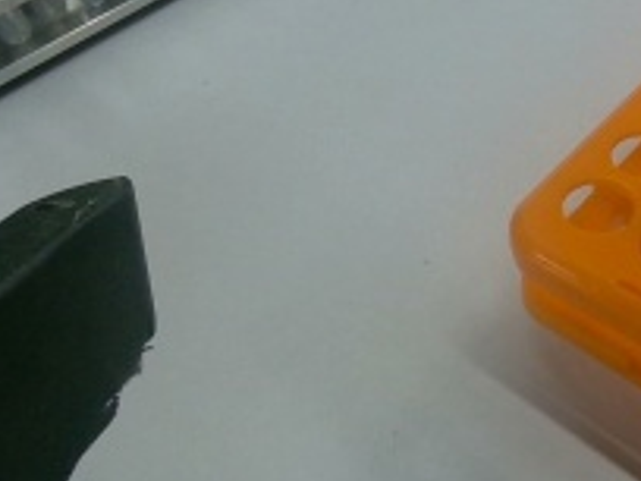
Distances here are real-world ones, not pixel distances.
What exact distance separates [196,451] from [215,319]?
4.5 cm

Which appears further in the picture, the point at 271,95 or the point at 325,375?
the point at 271,95

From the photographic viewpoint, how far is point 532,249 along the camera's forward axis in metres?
0.16

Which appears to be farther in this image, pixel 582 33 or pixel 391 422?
pixel 582 33

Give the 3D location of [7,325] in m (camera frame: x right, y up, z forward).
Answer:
(-0.027, -0.007, 0.066)

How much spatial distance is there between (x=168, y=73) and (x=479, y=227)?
7.25 inches

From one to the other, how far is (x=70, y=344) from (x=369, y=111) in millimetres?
226

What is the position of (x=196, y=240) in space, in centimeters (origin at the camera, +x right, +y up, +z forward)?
(-4.4, 0.0, 26.0)

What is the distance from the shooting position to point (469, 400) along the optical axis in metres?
0.19

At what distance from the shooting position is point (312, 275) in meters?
0.23

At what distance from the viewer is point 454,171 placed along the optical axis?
0.820 ft

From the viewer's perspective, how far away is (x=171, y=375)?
0.734ft

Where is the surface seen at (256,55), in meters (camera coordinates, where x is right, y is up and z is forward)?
(-0.030, 0.090, 0.334)

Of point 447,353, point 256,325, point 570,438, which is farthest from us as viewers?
point 256,325

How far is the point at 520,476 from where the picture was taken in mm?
173

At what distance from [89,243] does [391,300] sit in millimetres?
154

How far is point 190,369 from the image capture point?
22.3 centimetres

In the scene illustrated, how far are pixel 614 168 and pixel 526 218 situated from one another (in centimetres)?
2.8

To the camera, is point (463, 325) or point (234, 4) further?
point (234, 4)

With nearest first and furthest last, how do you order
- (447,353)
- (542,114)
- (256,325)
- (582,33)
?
(447,353) < (256,325) < (542,114) < (582,33)

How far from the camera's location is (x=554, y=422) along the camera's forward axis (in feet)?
0.59

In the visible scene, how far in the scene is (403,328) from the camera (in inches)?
8.33
